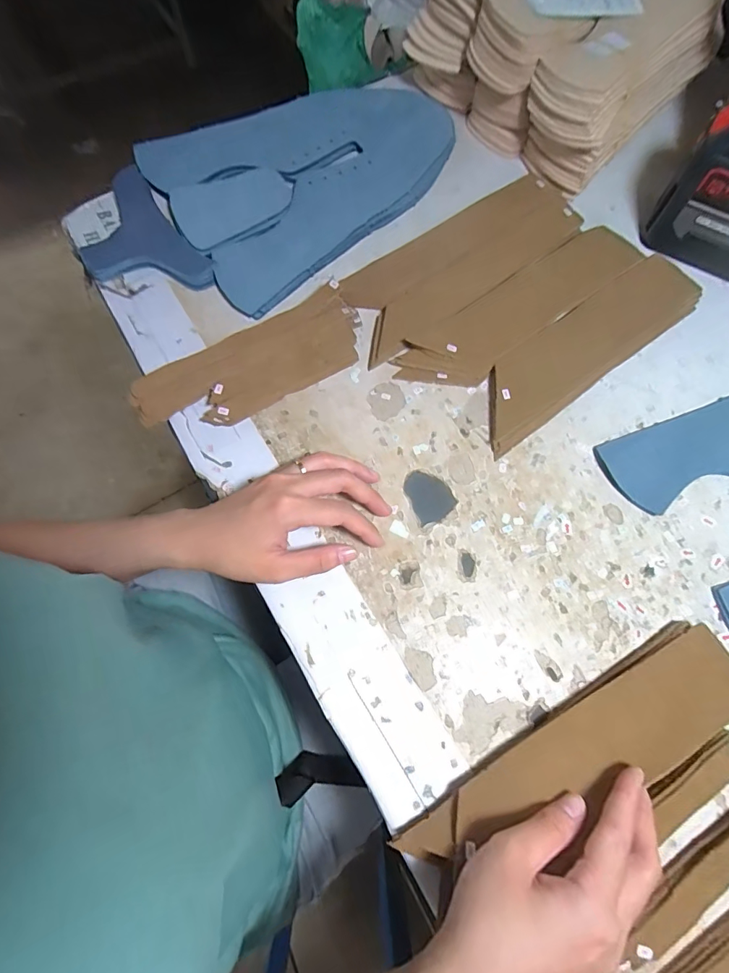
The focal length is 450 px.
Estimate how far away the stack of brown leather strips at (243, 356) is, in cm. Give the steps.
Edge pixels: (140, 420), (352, 317)
True size ~ 19.5 cm
Apparent size = sqrt((352 - 140)**2 + (420 - 317)**2) = 236 px
Depth = focal length * true size / apparent size = 450 * 19.5 / 236 = 37.2 cm
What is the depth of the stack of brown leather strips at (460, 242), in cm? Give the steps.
Edge pixels: (345, 303), (547, 187)
True size ~ 21.3 cm
Apparent size = sqrt((547 - 345)**2 + (303 - 187)**2) = 233 px
Depth = focal length * true size / apparent size = 450 * 21.3 / 233 = 41.1 cm
